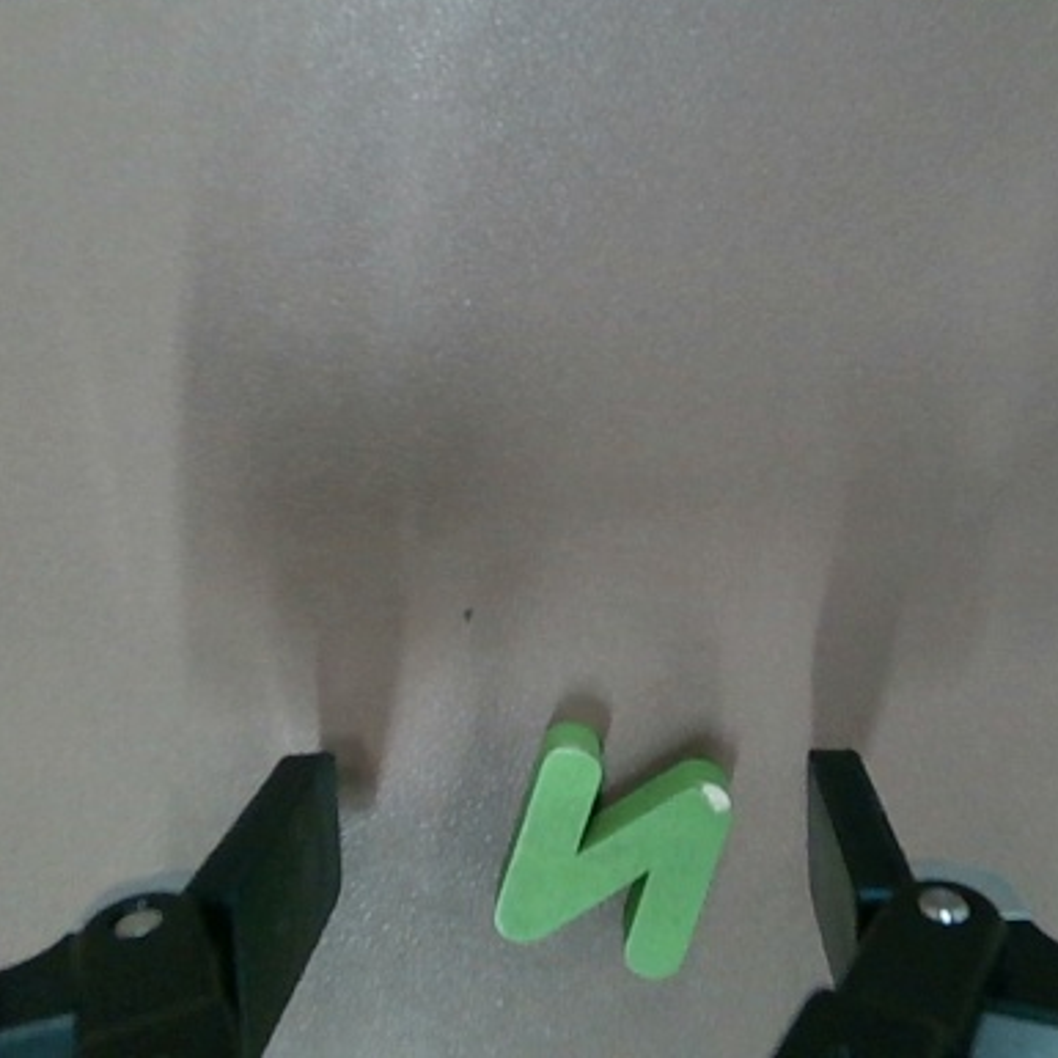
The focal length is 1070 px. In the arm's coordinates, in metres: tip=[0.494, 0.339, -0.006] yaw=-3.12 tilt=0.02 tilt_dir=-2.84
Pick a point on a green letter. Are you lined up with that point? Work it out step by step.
Green letter: pixel (619, 850)
Where the gripper would land: (570, 790)
Offset right in the image ~ 0.007 m
Offset up in the image ~ -0.005 m
Image right, in the arm's axes = (cos(yaw), sin(yaw)) = (cos(-3.12), sin(-3.12)) = (-1.000, -0.022)
Image up, in the arm's axes = (-sin(yaw), cos(yaw)) = (0.022, -1.000)
Move = offset right * image right + offset up * image up = 0.007 * (-1.000, -0.022) + (-0.005) * (0.022, -1.000) = (-0.007, 0.005) m
New position = tip + move = (0.494, 0.339) + (-0.007, 0.005) = (0.487, 0.344) m
Length of the move = sqrt((-0.007)**2 + 0.005**2) = 0.009 m
Lined up (within 0.02 m)? 0.009 < 0.02, so yes
